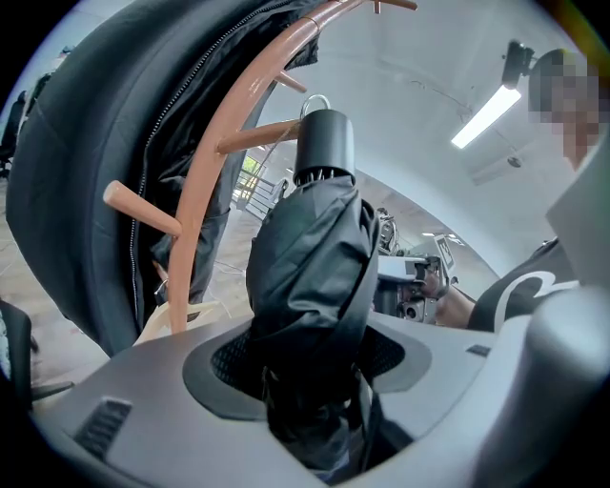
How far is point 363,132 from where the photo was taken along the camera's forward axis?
2.462m

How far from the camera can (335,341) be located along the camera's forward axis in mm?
69

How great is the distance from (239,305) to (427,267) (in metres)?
1.321

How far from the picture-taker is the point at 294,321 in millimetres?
68

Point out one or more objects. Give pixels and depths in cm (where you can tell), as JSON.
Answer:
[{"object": "folded black umbrella", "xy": [314, 276], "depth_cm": 7.2}, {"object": "long black coat", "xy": [86, 190]}, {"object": "metal ring", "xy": [314, 99]}, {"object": "black handle cap", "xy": [323, 143], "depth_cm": 9.6}]

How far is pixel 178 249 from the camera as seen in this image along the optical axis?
13.9 centimetres

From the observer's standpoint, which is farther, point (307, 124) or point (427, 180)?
point (427, 180)

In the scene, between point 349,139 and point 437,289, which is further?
point 437,289

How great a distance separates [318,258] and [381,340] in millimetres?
56

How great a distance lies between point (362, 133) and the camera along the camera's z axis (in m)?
2.496

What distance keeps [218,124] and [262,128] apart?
48mm

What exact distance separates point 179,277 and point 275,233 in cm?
18.3

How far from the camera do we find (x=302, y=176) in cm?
10.1

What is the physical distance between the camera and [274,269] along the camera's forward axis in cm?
7.6

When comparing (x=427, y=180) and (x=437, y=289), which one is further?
(x=427, y=180)

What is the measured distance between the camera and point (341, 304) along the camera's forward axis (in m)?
0.074

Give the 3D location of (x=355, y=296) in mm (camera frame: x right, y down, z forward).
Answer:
(26, 29, 72)

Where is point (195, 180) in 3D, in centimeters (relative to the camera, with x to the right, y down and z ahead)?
(-11.3, -6.5, 11.9)
